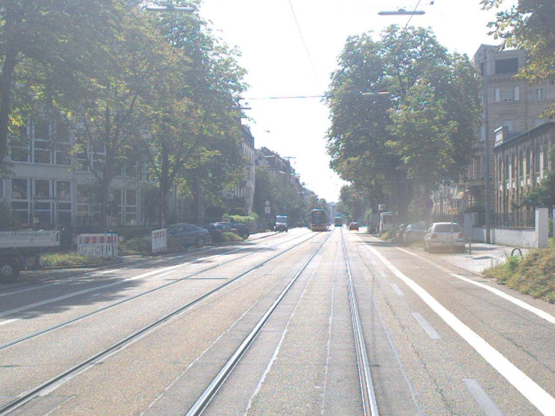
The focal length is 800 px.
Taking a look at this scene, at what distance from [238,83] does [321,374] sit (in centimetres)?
4610

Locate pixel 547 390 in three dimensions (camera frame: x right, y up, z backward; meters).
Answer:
(2.54, -1.64, -7.35)

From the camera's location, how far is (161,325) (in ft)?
40.5

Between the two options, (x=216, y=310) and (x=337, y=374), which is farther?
(x=216, y=310)

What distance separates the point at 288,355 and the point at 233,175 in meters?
60.3

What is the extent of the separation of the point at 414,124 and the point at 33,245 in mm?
27463

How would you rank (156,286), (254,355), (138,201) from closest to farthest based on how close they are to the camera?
(254,355) < (156,286) < (138,201)

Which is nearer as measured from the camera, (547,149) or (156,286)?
(156,286)

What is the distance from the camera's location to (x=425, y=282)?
19.8 m

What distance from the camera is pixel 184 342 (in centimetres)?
1056

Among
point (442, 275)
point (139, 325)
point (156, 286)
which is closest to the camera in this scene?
point (139, 325)

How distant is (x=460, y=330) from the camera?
11.3 metres

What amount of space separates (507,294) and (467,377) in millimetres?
9365

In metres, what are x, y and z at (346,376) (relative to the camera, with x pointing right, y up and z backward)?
(0.70, -1.63, -8.08)

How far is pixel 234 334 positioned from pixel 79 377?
309 centimetres

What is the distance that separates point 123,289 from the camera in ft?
61.7

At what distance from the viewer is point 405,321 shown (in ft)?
40.3

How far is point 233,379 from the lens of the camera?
8.09 metres

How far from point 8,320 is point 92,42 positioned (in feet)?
37.6

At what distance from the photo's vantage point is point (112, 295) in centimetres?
1735

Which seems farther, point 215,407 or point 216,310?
point 216,310

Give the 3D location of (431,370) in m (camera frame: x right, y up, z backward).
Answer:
(1.62, -1.63, -8.31)

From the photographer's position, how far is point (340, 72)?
2436 inches
